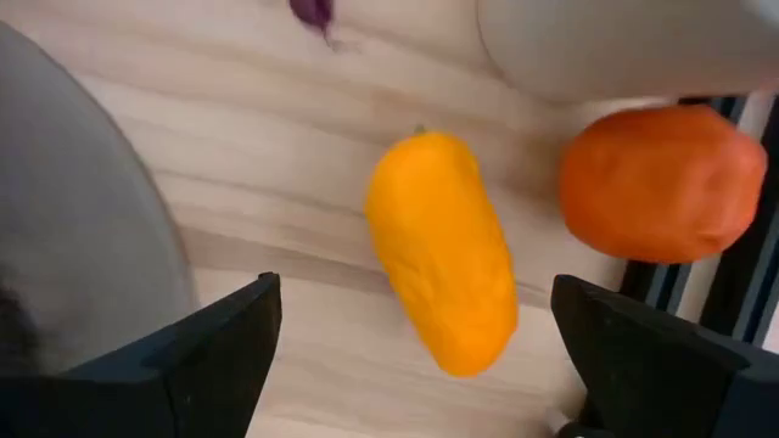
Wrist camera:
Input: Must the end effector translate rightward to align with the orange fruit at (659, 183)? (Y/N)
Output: Y
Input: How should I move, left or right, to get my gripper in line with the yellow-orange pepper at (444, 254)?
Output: right
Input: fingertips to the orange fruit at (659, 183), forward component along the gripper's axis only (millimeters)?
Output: 52 millimeters
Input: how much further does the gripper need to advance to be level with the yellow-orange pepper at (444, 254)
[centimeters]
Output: 5 centimeters
